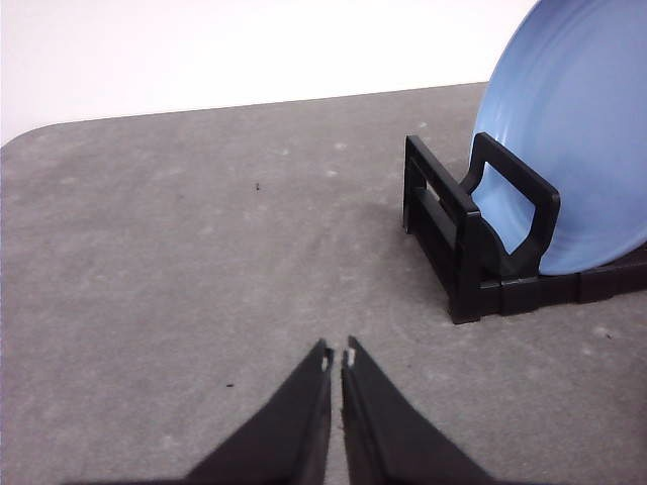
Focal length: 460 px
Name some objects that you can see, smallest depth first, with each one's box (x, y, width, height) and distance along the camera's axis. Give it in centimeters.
1. black dish rack: [403, 133, 244, 190]; 27.2 cm
2. blue plate: [472, 0, 175, 275]; 32.2 cm

